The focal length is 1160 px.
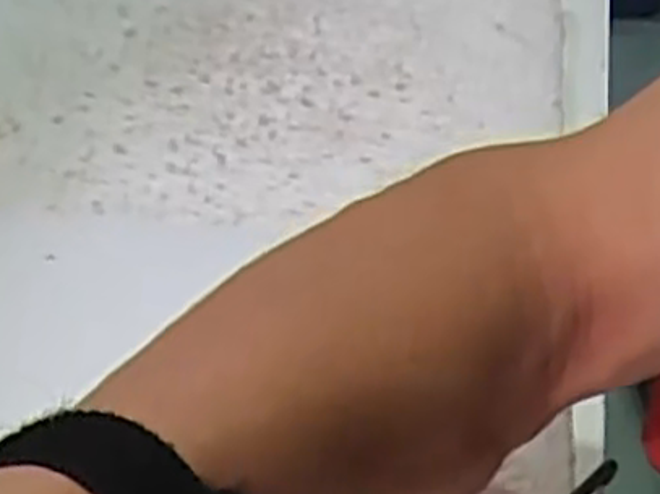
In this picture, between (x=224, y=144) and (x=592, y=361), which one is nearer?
(x=592, y=361)

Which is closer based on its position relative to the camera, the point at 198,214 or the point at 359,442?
the point at 359,442

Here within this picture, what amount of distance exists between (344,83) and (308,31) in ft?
0.219

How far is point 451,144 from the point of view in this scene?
587 mm

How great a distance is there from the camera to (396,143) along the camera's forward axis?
1.894 feet

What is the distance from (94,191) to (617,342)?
31.3cm

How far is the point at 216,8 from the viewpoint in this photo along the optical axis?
28.70 inches

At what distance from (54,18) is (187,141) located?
18.3 centimetres

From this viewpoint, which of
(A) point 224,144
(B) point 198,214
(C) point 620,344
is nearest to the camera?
(C) point 620,344

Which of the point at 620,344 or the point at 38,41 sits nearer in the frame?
the point at 620,344

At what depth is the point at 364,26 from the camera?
69.9 cm

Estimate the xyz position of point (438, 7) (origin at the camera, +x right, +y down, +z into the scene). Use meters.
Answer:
(0.068, -0.150, 0.726)

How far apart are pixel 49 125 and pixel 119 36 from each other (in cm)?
11.2

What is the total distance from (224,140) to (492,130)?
5.48 inches

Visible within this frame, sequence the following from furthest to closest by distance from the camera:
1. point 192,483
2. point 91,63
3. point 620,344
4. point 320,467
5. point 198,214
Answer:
point 91,63
point 198,214
point 620,344
point 320,467
point 192,483

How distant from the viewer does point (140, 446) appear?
197 millimetres

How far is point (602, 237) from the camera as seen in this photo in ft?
0.950

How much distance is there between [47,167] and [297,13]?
211 millimetres

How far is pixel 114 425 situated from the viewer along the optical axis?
200 mm

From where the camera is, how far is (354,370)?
23.8 cm

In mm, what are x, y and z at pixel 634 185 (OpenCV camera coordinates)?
(76, -15, 289)

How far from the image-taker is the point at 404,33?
0.693 metres

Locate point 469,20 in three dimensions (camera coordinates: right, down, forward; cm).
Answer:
(8.3, -13.6, 69.5)
